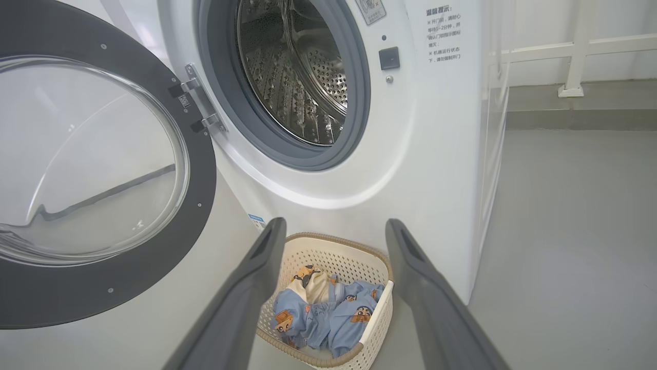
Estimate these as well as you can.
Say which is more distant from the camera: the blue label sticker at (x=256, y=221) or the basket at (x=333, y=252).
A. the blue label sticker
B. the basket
A. the blue label sticker
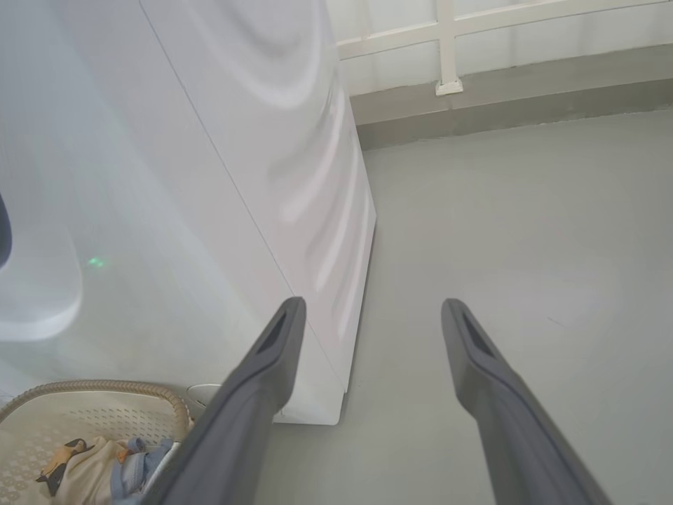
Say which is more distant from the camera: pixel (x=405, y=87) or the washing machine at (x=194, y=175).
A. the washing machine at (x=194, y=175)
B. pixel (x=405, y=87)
B. pixel (x=405, y=87)
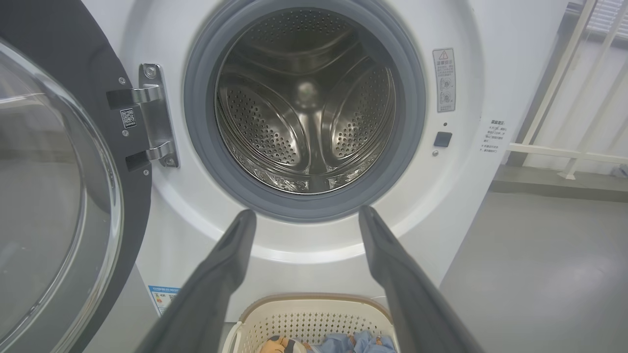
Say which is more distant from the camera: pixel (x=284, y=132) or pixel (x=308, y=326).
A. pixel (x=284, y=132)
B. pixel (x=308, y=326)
A. pixel (x=284, y=132)
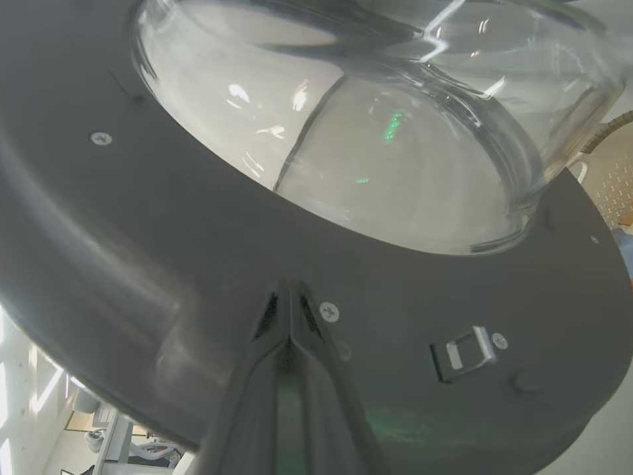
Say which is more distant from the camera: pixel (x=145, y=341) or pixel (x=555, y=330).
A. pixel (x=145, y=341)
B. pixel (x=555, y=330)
B. pixel (x=555, y=330)
